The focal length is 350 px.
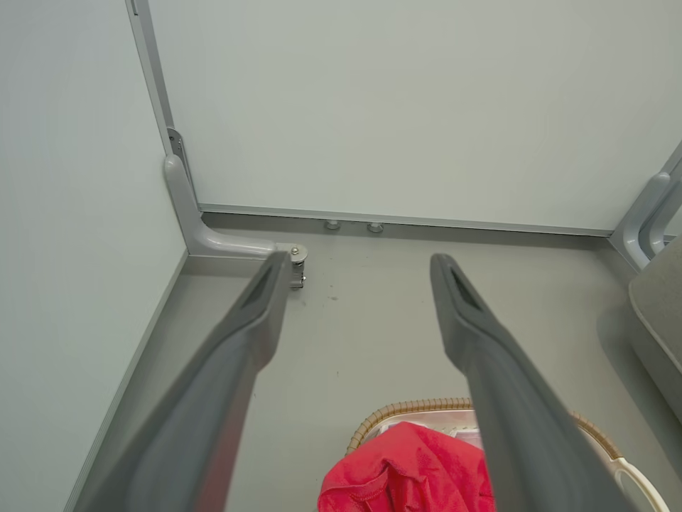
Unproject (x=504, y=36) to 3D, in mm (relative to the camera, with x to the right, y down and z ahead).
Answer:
(252, -337, 507)

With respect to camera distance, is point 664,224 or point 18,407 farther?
point 664,224

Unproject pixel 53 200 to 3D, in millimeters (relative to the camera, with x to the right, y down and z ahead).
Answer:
(-253, -49, 303)

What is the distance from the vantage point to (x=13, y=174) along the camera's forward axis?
258 millimetres

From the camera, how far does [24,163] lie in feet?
0.88

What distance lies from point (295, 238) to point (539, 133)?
0.53m

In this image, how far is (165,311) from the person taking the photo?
621mm

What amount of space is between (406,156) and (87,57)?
0.49 meters

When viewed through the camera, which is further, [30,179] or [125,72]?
[125,72]

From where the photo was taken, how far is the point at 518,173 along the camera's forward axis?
2.216 ft

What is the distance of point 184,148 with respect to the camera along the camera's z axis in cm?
62.4

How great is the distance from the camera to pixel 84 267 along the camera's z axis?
1.158ft

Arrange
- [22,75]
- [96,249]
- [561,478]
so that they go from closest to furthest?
1. [561,478]
2. [22,75]
3. [96,249]

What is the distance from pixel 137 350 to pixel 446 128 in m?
0.60

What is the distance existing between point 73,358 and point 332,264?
0.47 metres

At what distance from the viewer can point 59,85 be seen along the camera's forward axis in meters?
0.29

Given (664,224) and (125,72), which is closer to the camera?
(125,72)

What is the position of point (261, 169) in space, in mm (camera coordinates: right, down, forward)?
(-151, -165, 660)

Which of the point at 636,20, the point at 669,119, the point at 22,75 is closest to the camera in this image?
the point at 22,75

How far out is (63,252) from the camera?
320mm

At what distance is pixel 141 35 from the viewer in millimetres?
413

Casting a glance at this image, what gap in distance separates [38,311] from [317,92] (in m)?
0.47

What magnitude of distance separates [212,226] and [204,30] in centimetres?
40.5
